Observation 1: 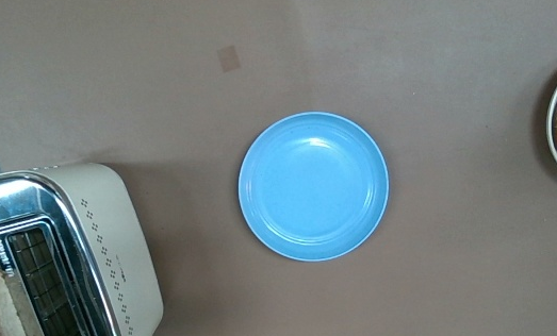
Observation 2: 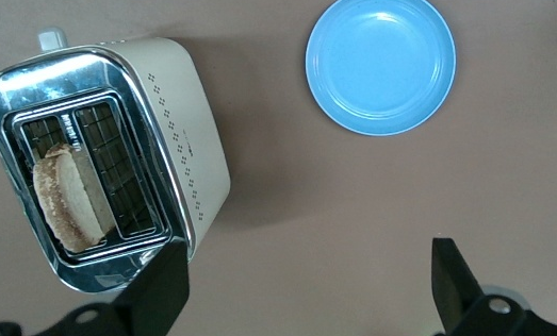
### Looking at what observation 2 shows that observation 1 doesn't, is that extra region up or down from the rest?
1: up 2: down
2

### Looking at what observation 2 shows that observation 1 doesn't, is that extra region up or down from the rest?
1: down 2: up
1

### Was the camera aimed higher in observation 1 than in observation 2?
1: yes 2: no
1

